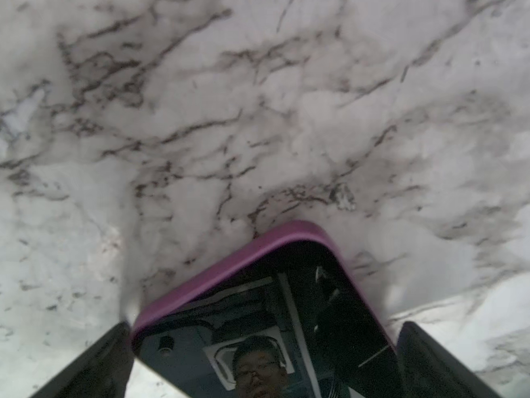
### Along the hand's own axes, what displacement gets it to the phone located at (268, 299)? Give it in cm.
0.1 cm right, 1.9 cm up, 0.1 cm back

